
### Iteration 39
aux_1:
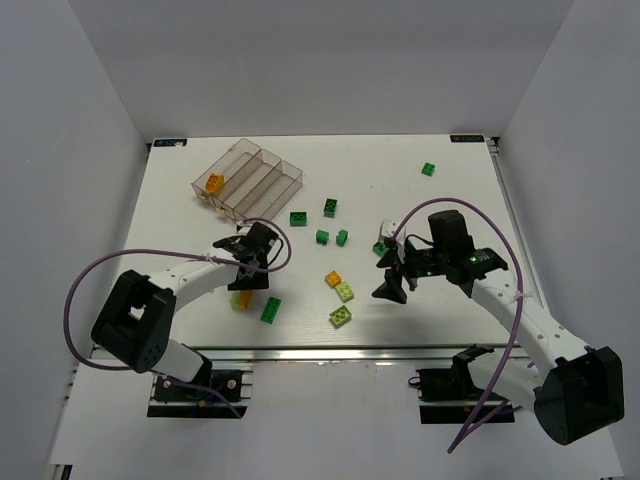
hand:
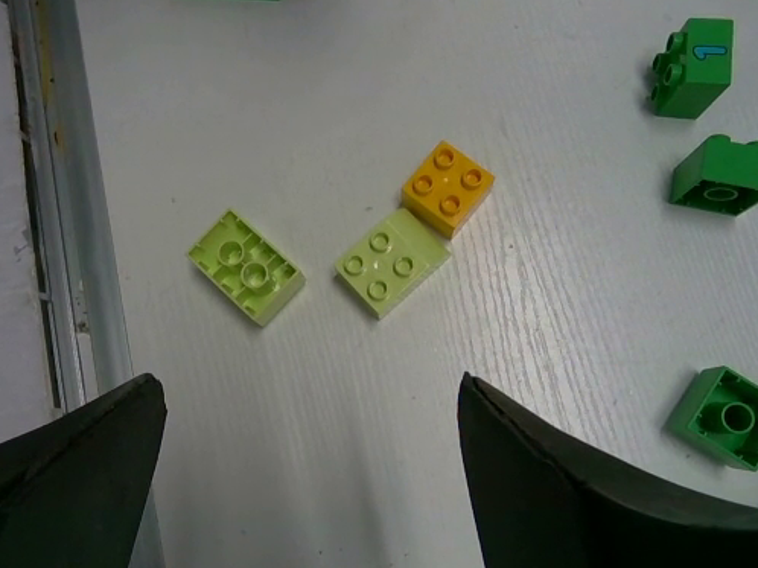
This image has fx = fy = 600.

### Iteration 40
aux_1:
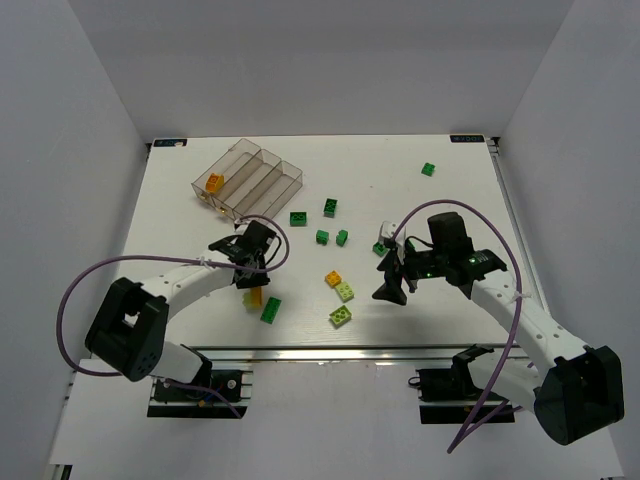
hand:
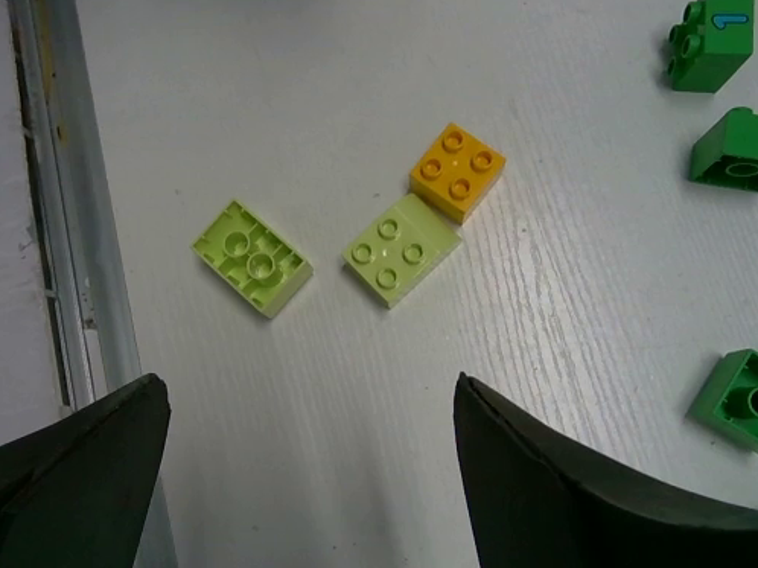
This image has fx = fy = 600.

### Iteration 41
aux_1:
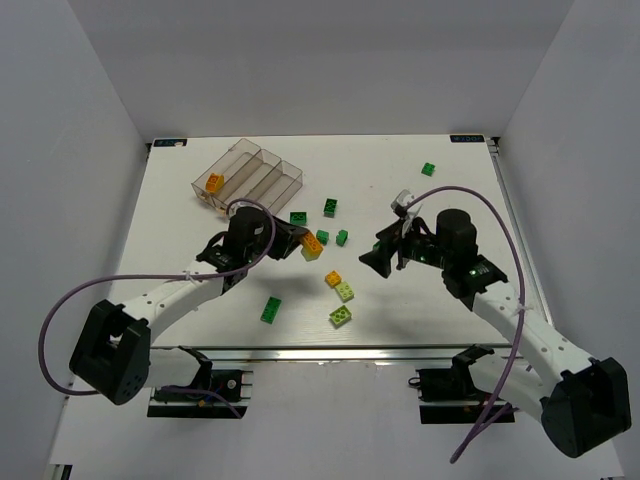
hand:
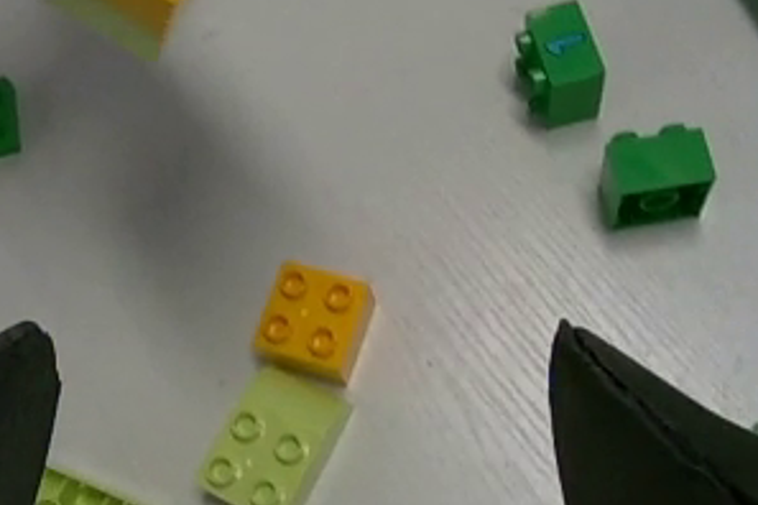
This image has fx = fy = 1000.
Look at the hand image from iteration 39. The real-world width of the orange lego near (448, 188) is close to 33 mm.
